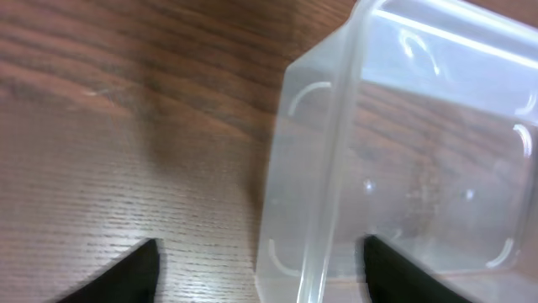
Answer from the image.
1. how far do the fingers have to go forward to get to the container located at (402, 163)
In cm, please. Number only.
13.4
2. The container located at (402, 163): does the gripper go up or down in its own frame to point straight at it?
down
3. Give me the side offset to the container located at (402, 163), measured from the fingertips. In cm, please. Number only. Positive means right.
+11.2
